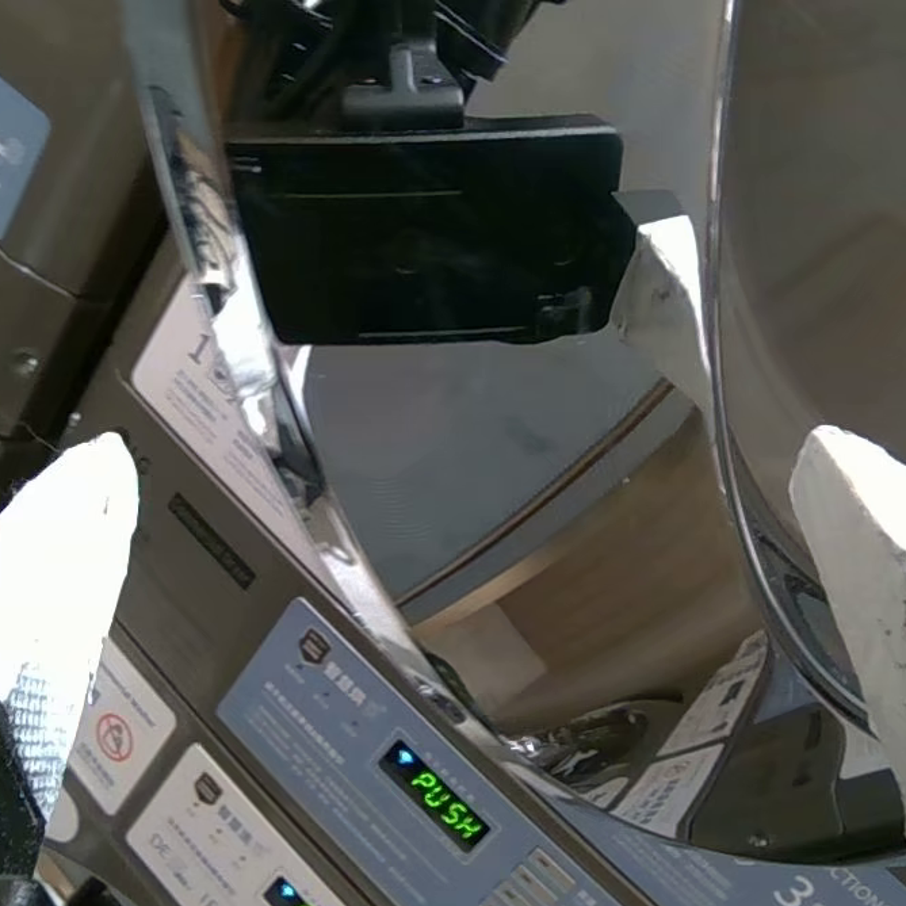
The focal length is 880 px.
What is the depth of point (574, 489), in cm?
43.1
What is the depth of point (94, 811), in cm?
60.2
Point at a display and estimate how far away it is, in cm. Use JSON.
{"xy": [424, 787], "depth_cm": 48.2}
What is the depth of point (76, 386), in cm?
64.8
